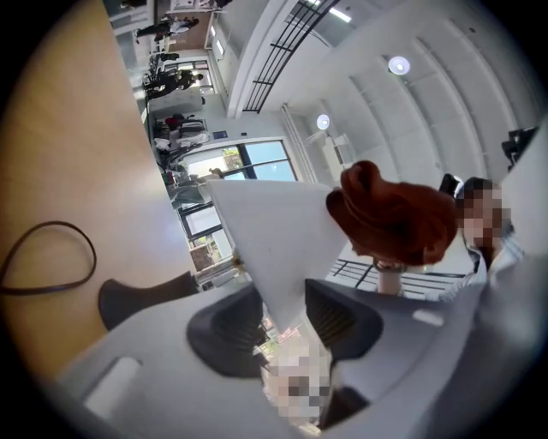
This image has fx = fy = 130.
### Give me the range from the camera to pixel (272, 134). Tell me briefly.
Pixel (272, 134) appears at a camera distance of 4.16 m.

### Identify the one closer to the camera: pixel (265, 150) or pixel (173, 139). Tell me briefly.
Pixel (265, 150) and pixel (173, 139) differ in depth, and the closer of them is pixel (173, 139).

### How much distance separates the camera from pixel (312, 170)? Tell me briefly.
Pixel (312, 170) sits 4.31 m from the camera.

